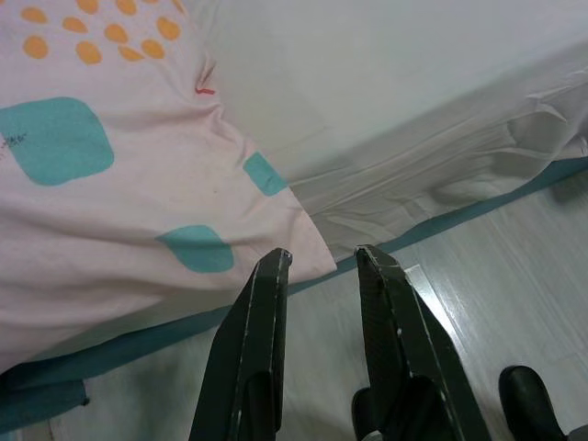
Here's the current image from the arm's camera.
Query: What's the distance between the point at 209,402 and the point at 458,87? Measure in cm. Format: JSON
Result: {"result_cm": 31.7}
Query: Tell me how far into the scene the point at 98,107 sits, measured from the camera. Measure in cm. Format: JSON
Result: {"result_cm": 21.8}
Query: Find the real distance, not the image one, between the point at 446,366 and the point at 229,427. Measure in cm. Format: JSON
Result: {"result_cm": 4.1}
